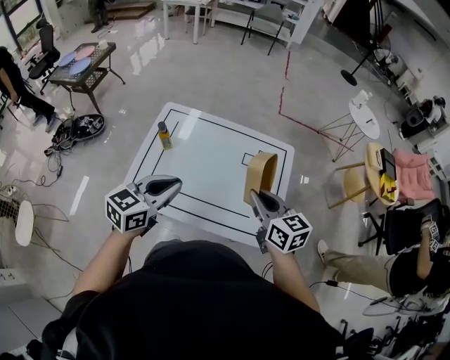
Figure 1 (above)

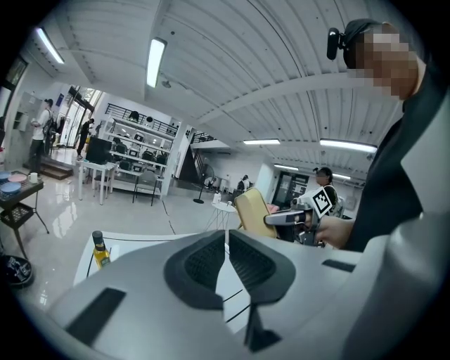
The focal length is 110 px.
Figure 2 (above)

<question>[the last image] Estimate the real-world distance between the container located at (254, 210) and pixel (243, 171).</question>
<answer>4.59 m.</answer>
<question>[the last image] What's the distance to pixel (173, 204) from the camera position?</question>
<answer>2.84 m.</answer>
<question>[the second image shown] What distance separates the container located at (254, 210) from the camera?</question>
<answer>0.28 m.</answer>
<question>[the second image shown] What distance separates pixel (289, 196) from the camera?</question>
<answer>4.33 m.</answer>
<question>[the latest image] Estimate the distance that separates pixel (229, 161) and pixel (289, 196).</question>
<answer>3.32 m.</answer>
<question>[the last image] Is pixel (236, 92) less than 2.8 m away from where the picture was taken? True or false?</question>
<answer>True.</answer>
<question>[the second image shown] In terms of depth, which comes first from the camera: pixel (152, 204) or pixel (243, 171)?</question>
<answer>Pixel (152, 204).</answer>
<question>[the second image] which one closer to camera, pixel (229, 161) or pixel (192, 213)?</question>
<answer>Pixel (192, 213).</answer>
